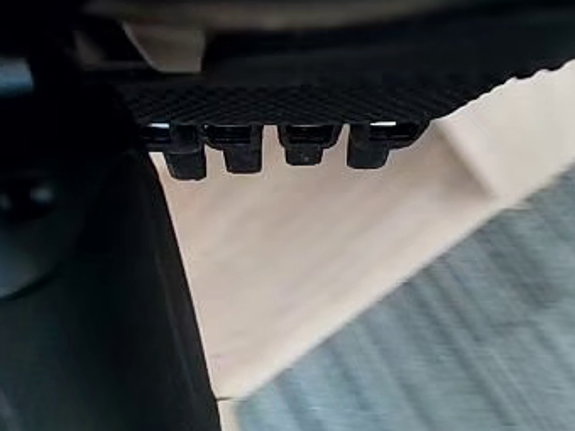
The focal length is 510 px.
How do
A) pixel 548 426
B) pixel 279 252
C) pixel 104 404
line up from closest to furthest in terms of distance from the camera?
pixel 104 404
pixel 548 426
pixel 279 252

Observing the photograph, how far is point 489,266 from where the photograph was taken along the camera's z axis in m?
0.57

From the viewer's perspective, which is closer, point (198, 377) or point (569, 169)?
point (198, 377)

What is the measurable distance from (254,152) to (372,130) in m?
0.04

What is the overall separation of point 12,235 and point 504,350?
58.1 centimetres

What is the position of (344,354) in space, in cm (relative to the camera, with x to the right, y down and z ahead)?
(7.3, 17.8, 64.2)

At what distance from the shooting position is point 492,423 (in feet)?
1.75

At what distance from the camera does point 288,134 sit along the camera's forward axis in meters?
0.14

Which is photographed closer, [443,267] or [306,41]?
[306,41]

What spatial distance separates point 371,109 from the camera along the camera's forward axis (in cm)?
8.6

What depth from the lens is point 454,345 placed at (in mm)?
573

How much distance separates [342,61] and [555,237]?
0.56 m

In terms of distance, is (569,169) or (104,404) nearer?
(104,404)

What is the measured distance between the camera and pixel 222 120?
3.61 inches

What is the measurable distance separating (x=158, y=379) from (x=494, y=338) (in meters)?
0.56

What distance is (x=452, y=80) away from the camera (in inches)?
2.84

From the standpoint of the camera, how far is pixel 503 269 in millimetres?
565

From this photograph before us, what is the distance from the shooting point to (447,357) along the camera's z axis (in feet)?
1.88

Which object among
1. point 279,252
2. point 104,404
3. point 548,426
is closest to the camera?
point 104,404

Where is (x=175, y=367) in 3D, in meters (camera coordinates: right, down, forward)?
(-0.014, 0.019, 0.061)

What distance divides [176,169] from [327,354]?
1.834 ft

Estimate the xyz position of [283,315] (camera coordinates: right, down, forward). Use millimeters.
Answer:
(-5, 124, 626)

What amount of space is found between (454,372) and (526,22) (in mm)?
567
